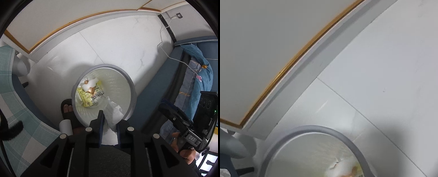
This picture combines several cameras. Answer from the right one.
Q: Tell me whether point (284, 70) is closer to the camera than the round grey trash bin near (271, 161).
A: No.
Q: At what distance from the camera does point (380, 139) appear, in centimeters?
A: Approximately 40.6cm.
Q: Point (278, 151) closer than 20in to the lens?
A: Yes.
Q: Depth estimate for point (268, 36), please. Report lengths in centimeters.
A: Approximately 39.8cm.
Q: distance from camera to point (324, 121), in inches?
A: Approximately 19.6in.
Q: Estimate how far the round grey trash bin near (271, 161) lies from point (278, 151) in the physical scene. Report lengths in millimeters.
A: Approximately 22mm.
